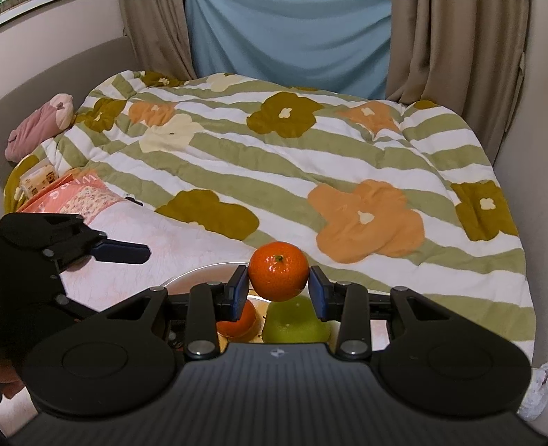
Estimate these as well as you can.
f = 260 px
How far is the surface at x=287, y=153 from where the picture was taken? Report lengths in centimeters. Leave out the unit.
Answer:
70.5
how far away is the surface at x=254, y=7 from the camera in this shot
Report lengths in centimeters. Leave out the unit.
Answer:
100.5
What's the distance from my viewpoint to the surface at x=462, y=162? Report lengths in centimeters. Leave out the unit.
Answer:
64.5
For this image, determine the depth of the surface at x=270, y=55. Report lengths in centimeters. Leave out the unit.
Answer:
118.7
